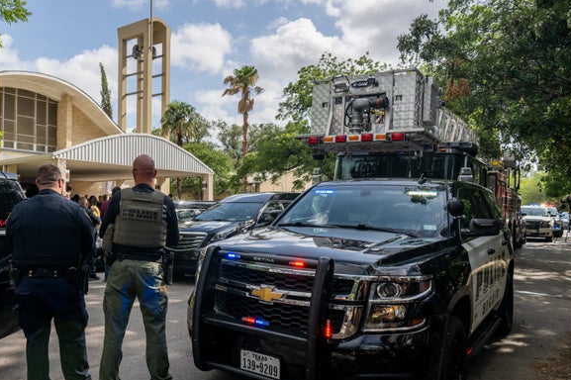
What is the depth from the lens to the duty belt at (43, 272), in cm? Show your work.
Edges: (18, 271), (66, 272)
Real size parallel to the image plane ≈ 35.8 cm
Size in the image = √((66 − 18)² + (272 − 271)²) = 48 px
Focal length ≈ 460 px
Depth = focal length × real size ÷ size in the image = 460 × 35.8 ÷ 48 = 343.1 cm
